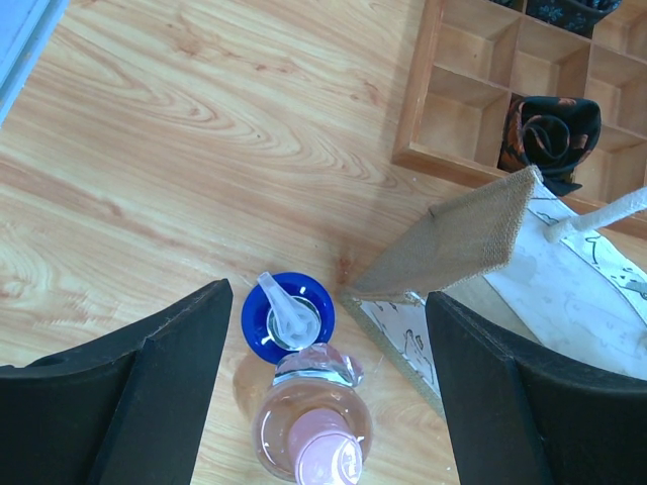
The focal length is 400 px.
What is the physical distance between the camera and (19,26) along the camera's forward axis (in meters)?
0.363

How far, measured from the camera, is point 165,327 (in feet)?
0.318

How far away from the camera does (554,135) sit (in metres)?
0.379

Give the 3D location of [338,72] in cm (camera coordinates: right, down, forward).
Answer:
(0.9, -17.6, 39.8)

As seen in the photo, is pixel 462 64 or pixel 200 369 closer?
pixel 200 369

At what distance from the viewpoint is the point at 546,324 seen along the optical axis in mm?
377

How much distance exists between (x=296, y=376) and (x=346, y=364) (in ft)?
0.090

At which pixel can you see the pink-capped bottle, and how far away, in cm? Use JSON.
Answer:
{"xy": [314, 440], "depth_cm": 16.2}

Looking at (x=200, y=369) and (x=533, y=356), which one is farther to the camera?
(x=200, y=369)

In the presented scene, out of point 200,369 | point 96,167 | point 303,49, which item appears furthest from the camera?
point 303,49

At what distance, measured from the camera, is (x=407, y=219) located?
396mm

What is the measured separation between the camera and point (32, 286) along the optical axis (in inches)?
12.78

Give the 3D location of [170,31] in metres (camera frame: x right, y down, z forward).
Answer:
(-0.151, -0.203, 0.370)

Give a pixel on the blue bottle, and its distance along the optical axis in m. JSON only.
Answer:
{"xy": [288, 318], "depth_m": 0.186}

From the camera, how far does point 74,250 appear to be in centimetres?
33.4

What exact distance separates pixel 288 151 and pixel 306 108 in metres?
0.048

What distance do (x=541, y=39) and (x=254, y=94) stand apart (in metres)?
0.309

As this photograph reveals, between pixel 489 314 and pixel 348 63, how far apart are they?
295 mm

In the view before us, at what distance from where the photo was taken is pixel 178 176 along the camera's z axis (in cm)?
35.7
